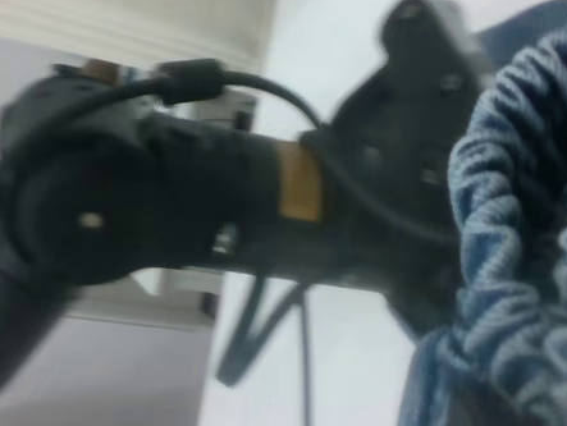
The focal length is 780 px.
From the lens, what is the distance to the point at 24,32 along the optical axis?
2.861 feet

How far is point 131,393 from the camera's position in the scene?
3008 millimetres

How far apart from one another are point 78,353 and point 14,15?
223.7 cm

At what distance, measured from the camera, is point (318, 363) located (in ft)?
2.064

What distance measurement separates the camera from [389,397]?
1.728 feet

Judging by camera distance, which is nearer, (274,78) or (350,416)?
(350,416)

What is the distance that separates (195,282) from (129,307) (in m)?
1.397

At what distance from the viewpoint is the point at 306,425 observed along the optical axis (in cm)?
62.5

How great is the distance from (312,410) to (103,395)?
2522mm

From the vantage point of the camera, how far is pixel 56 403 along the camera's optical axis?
2.932 m

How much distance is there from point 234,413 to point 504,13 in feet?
1.534

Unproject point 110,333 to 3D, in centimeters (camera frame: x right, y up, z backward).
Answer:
(-65.8, -46.0, -292.6)

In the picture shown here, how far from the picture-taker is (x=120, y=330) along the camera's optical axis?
2933mm

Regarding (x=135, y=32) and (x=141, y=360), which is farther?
(x=141, y=360)

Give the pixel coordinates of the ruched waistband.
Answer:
[556, 247]

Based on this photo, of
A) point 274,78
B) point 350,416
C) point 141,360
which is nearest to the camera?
point 350,416

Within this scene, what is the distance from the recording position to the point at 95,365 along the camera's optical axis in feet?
9.643

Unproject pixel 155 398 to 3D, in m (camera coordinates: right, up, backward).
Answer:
(-0.505, -0.735, -3.043)
